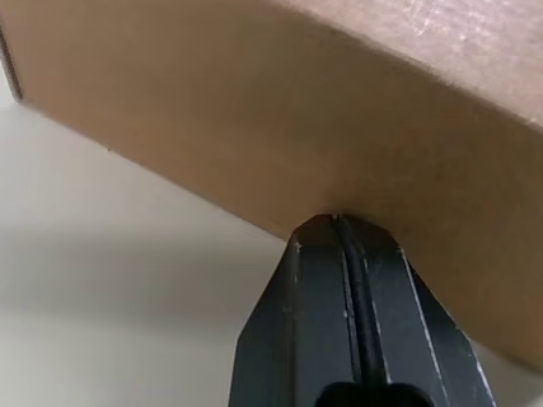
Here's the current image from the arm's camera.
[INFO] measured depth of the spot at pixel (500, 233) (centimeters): 7.9
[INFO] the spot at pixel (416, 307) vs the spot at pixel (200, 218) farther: spot at pixel (200, 218)
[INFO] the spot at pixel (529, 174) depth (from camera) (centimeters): 6.9
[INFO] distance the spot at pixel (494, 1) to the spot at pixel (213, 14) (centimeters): 4.8
